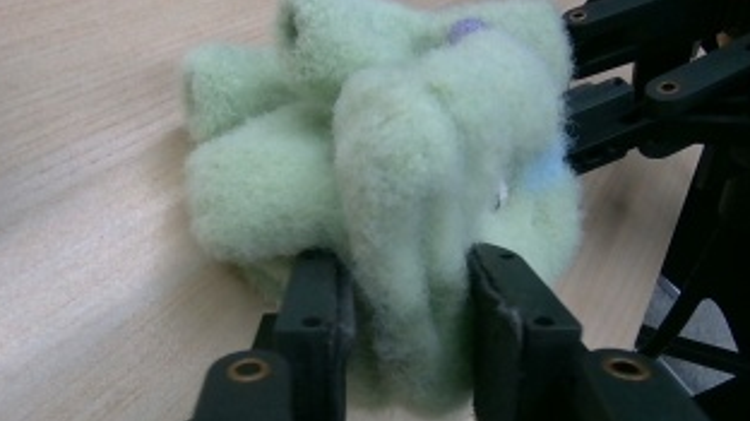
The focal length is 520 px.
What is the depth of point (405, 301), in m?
0.09
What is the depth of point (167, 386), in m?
0.10
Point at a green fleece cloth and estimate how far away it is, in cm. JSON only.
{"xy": [378, 126], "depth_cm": 7.9}
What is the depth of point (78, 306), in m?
0.10
